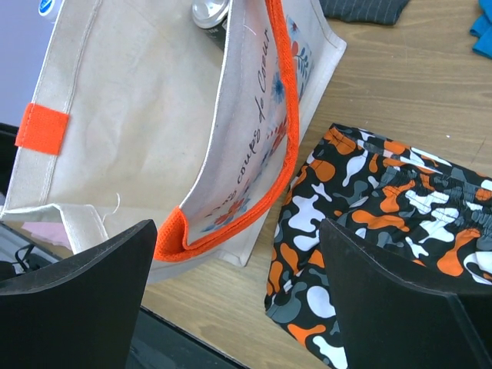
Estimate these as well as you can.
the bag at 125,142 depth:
337 millimetres.
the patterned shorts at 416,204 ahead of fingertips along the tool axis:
107 millimetres.
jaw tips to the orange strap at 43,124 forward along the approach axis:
129 millimetres.
